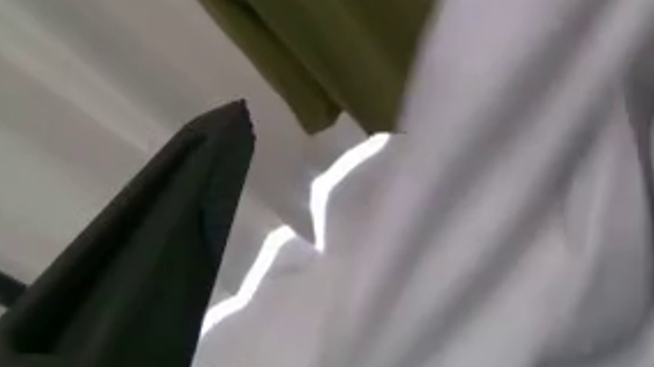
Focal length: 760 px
Of the point at (x=51, y=146) and the point at (x=273, y=158), the one nearer the lens is the point at (x=51, y=146).
From the point at (x=8, y=158) to the point at (x=296, y=188) it is 53 centimetres.
Of the point at (x=8, y=158) and the point at (x=269, y=26), the more distant from the viewpoint is the point at (x=8, y=158).
Measured from the camera, the point at (x=3, y=79) is 120 centimetres away.
Of the point at (x=188, y=72) and the point at (x=296, y=188), the camera is closer to the point at (x=188, y=72).
